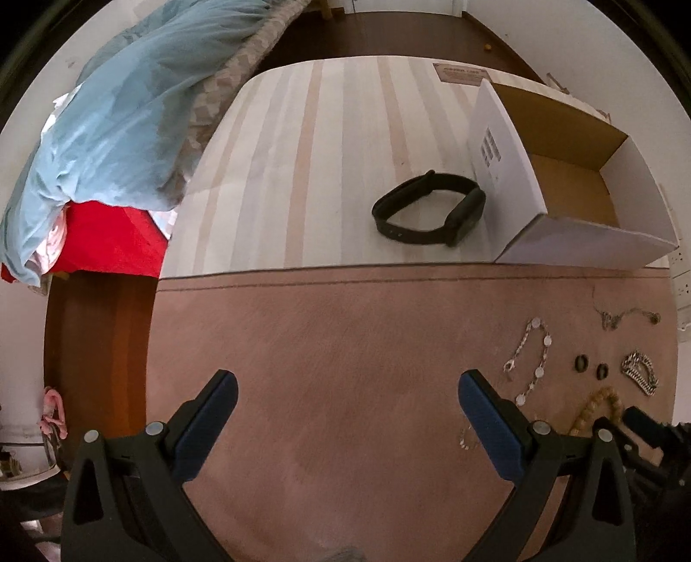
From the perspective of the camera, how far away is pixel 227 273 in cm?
18.8

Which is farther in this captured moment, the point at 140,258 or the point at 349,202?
the point at 140,258

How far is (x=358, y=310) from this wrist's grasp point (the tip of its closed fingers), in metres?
0.045

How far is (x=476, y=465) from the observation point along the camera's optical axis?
0.132 metres

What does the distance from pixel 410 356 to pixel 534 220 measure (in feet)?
0.350

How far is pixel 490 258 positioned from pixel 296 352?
14.7 cm

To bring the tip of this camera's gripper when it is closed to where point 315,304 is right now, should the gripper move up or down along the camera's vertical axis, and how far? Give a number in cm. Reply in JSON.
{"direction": "up", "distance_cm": 2.7}

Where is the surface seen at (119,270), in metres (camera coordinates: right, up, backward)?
(-0.566, 0.058, -0.477)

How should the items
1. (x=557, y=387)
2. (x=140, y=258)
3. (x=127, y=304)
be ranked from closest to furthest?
(x=557, y=387)
(x=140, y=258)
(x=127, y=304)

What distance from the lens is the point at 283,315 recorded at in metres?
0.174

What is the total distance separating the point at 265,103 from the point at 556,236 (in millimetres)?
311

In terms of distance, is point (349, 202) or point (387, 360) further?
point (349, 202)

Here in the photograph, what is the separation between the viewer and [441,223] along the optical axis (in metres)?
0.176

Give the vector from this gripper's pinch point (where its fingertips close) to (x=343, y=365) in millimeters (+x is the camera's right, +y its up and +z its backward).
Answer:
(-2, -10, -30)

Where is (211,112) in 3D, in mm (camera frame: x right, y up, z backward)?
(-216, 288, -308)

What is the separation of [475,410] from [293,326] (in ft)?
0.399

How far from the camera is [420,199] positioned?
0.596ft

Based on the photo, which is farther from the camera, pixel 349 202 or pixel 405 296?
pixel 349 202

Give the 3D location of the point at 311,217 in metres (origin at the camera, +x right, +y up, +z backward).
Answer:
(-0.027, 0.056, -0.189)

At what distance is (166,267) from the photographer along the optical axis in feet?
0.652

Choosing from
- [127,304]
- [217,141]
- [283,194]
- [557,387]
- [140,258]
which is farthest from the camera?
[127,304]

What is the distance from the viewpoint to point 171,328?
0.184m

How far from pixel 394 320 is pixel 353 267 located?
0.146 ft

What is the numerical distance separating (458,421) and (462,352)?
0.044 m

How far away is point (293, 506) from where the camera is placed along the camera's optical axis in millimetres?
139

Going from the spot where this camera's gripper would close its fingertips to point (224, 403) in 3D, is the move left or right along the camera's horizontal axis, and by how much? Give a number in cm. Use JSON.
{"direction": "left", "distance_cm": 4.9}

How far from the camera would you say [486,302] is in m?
0.158
